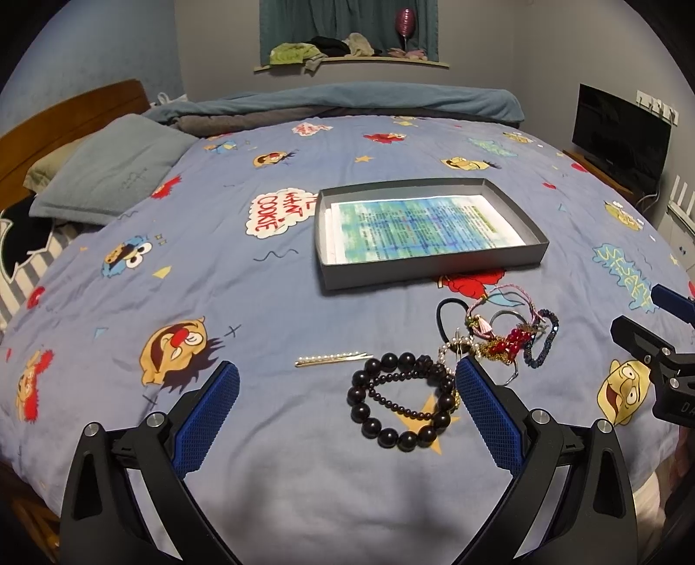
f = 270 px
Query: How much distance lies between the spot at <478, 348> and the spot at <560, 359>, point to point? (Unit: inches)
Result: Roughly 3.8 inches.
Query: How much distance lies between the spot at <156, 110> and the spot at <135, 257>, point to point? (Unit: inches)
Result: Roughly 44.2 inches.
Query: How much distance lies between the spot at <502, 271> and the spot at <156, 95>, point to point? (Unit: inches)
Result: Roughly 85.6 inches.
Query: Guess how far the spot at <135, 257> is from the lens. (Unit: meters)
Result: Roughly 0.358 meters.
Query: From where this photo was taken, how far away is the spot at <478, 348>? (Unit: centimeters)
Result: Roughly 21.9 centimeters.
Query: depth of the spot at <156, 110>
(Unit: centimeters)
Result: Roughly 85.3 centimeters.
